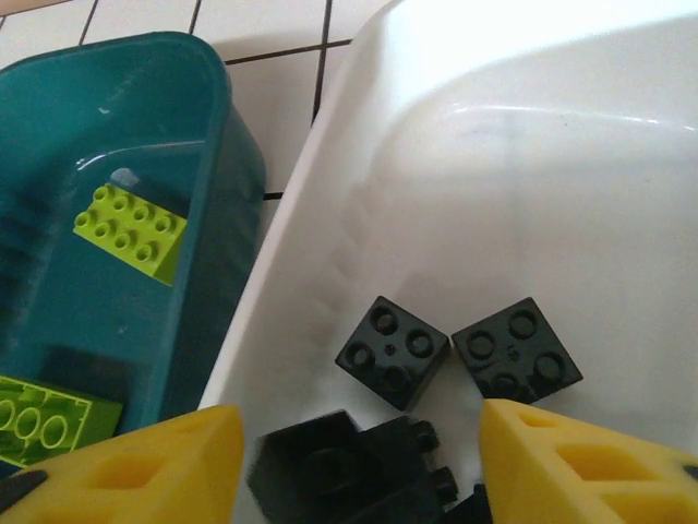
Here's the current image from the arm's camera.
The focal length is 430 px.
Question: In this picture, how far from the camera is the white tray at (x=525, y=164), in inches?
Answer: About 7.5 in.

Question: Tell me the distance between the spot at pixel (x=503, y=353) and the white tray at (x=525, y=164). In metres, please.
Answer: Close to 0.091 m.

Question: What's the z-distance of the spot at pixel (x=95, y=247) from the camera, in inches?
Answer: The camera is 9.5 in from the spot at pixel (x=95, y=247).

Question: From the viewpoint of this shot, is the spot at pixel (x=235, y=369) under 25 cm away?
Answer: yes

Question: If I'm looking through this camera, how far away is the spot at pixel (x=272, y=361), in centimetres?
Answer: Depth: 14.4 cm.

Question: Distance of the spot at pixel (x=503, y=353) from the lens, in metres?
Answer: Roughly 0.146 m.

